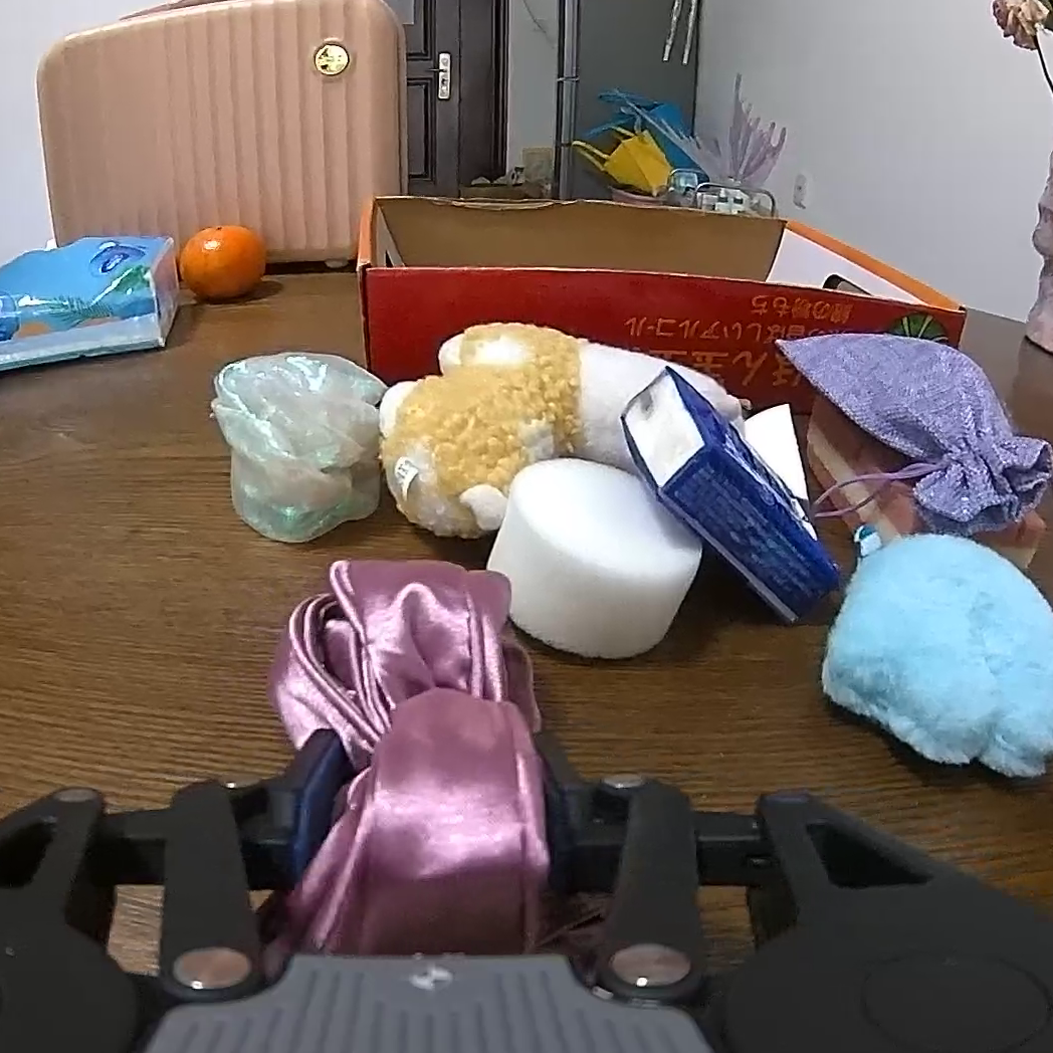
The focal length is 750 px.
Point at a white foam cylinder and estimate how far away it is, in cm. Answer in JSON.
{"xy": [598, 567], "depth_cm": 19.5}
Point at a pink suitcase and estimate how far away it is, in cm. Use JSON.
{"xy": [246, 103], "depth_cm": 48.5}
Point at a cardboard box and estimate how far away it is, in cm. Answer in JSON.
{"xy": [681, 285], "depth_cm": 31.0}
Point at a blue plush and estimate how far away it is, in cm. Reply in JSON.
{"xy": [950, 648], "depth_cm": 16.1}
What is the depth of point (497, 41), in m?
3.803
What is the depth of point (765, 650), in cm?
21.5
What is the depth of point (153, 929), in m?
0.142
